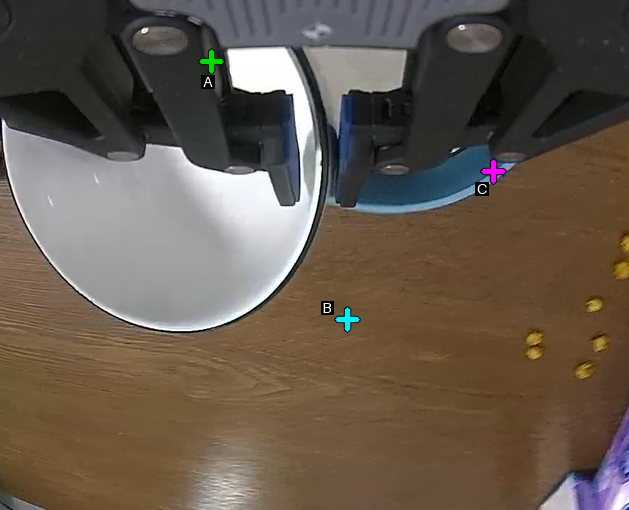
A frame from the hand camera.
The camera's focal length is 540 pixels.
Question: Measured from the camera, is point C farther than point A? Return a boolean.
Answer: True

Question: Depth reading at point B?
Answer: ~36.4 centimeters.

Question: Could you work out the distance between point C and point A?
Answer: ~17.1 centimeters.

